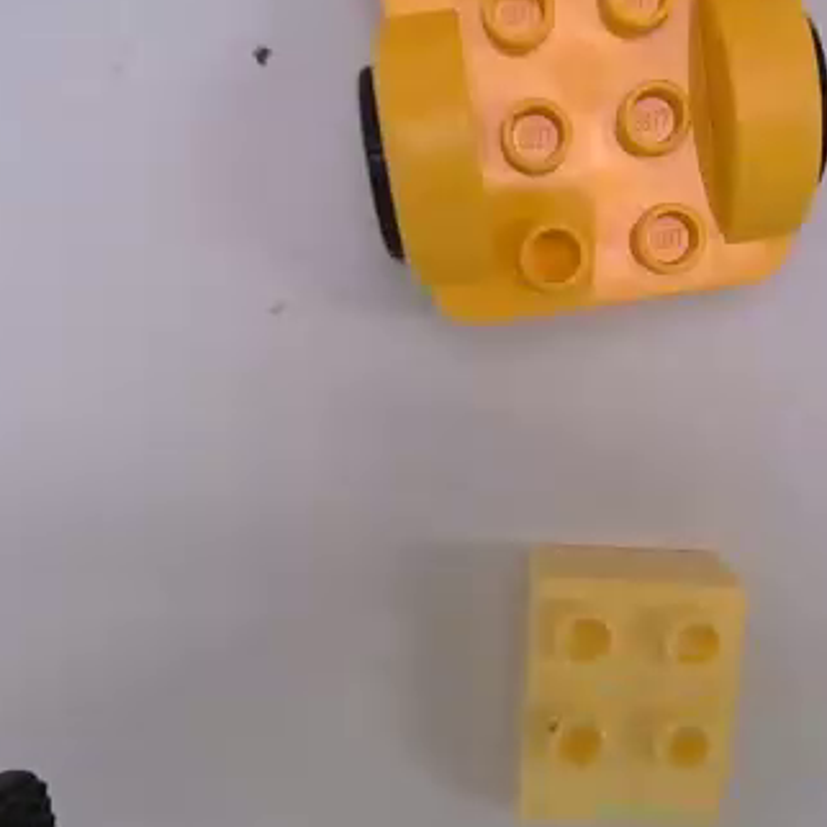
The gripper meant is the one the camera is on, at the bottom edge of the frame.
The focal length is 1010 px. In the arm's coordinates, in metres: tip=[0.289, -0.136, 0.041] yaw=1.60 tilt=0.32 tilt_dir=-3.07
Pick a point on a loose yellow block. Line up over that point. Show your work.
Loose yellow block: at (630, 687)
Spot straight below the gripper: (545, 651)
Offset right in the image ≈ 0.012 m
Offset up in the image ≈ -0.006 m
Image right, in the arm's axes = (cos(yaw), sin(yaw)) = (cos(1.60), sin(1.60)) = (-0.029, 1.000)
Image up, in the arm's axes = (-sin(yaw), cos(yaw)) = (-1.000, -0.029)
Move = offset right × image right + offset up × image up = 0.012 × (-0.029, 1.000) + (-0.006) × (-1.000, -0.029) = (0.006, 0.012) m
Target = tip + move = (0.289, -0.136) + (0.006, 0.012) = (0.295, -0.124) m
Distance to move = √(0.006² + 0.012²) = 0.013 m
Lined up to begin with (within 0.02 m)? 0.013 < 0.02, so yes
